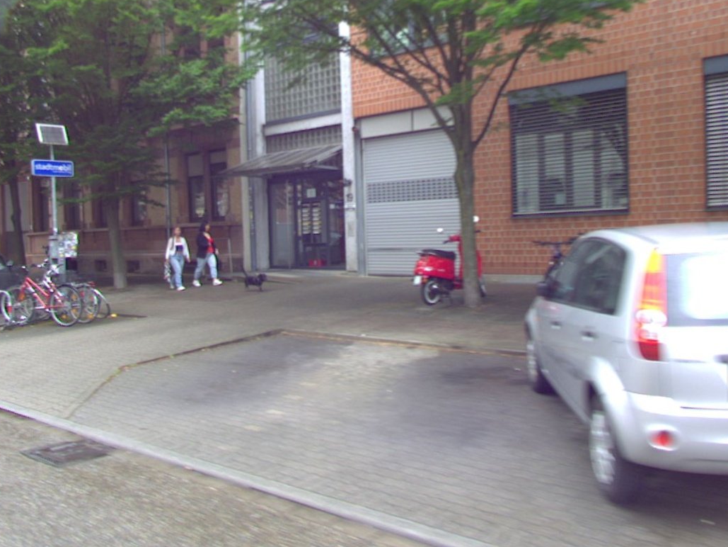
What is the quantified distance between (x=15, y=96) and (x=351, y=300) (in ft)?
34.9

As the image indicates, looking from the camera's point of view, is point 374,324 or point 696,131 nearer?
point 374,324

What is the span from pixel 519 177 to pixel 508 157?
52 cm

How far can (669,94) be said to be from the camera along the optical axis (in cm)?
1243

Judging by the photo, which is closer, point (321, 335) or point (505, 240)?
point (321, 335)

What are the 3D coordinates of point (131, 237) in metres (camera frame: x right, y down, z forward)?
(-7.68, -1.16, 22.84)

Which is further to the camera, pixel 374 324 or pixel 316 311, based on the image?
pixel 316 311

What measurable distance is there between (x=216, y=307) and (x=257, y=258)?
5727 millimetres

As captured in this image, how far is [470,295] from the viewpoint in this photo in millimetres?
11172

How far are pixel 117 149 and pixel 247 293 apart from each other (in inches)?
176

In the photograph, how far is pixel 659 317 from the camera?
3.58m

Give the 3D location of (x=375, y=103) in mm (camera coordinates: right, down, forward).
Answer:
(252, -3878, 16464)

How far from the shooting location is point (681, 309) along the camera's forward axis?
11.6 ft

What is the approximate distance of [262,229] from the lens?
19.3 metres

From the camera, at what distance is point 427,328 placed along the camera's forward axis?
33.3 ft

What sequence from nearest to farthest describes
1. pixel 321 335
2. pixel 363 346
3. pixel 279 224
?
pixel 363 346 < pixel 321 335 < pixel 279 224

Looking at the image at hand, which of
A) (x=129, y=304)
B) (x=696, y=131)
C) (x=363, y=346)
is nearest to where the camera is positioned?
(x=363, y=346)

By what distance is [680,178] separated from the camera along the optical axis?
12.4 m

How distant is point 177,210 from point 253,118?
4.26 meters

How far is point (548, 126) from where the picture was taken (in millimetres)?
14021

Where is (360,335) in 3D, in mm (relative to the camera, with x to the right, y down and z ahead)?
(-63, 822, 9715)

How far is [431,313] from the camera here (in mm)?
11240

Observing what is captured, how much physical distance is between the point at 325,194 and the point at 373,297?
497cm
